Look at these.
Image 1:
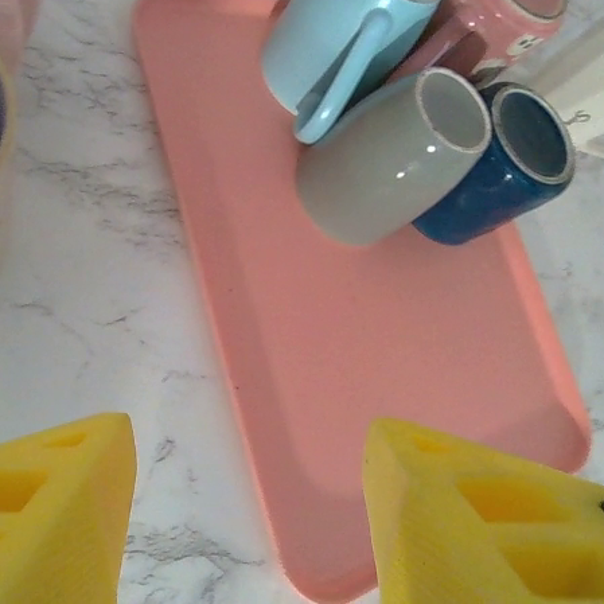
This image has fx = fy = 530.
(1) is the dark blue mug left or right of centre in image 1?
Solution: right
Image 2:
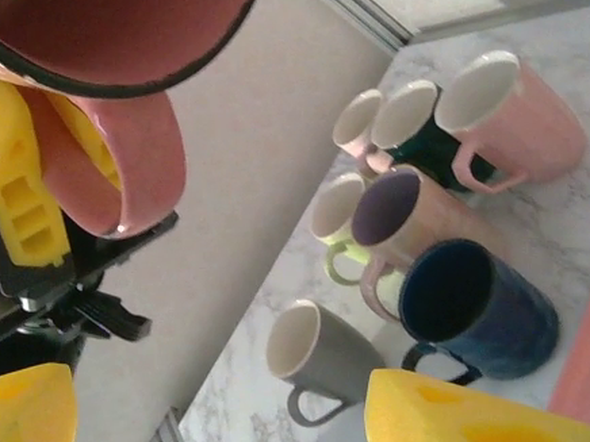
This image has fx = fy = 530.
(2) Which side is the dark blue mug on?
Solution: right
